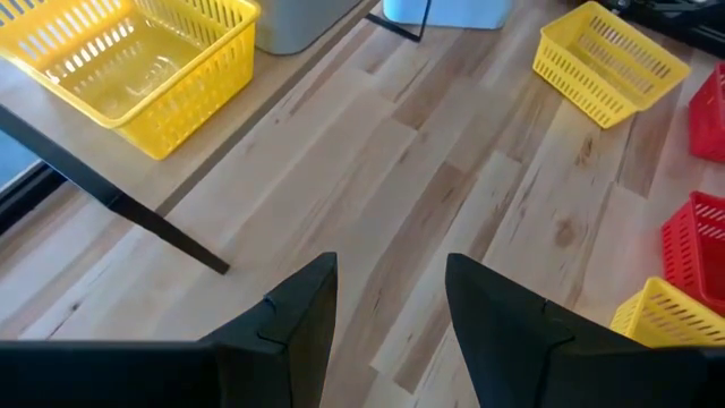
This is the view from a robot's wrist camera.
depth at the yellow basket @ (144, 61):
26 cm
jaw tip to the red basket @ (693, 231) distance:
38 cm
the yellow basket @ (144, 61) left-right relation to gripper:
left
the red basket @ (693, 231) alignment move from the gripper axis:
right by 30 cm, then down by 8 cm
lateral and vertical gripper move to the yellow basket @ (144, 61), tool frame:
left by 17 cm, then up by 6 cm
